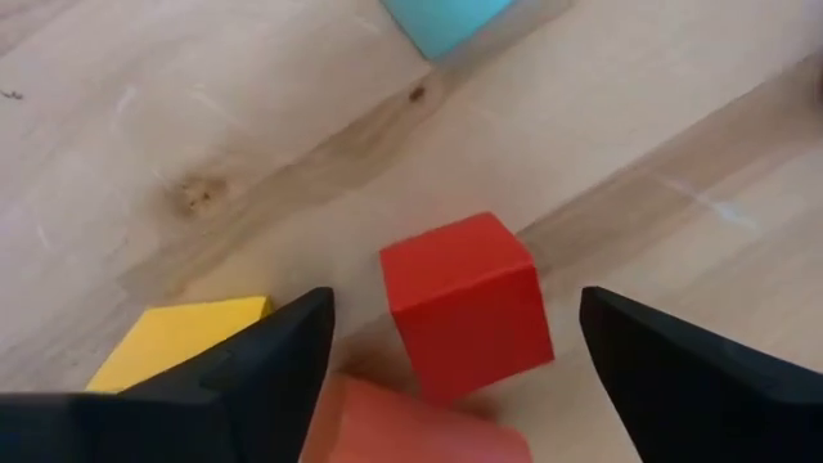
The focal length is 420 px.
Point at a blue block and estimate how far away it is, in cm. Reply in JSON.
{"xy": [439, 21], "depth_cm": 7.7}
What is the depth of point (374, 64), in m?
0.090
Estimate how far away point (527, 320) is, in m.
0.086
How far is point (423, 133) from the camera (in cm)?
9.8
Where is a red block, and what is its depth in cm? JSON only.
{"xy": [458, 270], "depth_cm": 8.6}
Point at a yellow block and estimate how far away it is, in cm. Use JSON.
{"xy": [175, 332], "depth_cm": 9.4}
